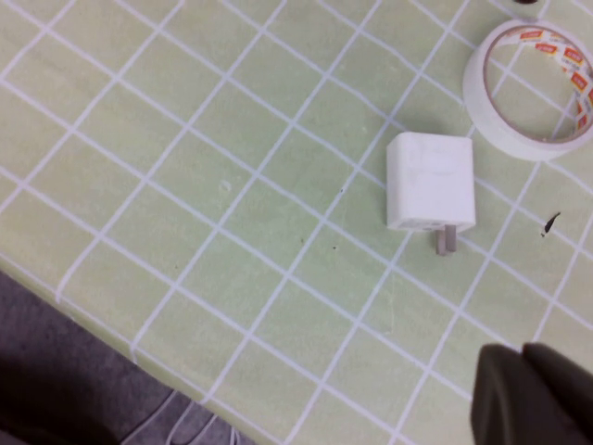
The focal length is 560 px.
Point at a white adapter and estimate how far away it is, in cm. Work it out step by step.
Location: (429, 166)
Opposite edges: (387, 193), (473, 193)
Size in pixels = 473 - 387 = 86 px
True size ≈ 5.2 cm
Depth = focal length * true size / size in pixels = 560 * 5.2 / 86 = 33.9 cm
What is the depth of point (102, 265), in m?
0.324
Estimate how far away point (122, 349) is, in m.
0.328
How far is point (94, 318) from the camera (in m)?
0.322
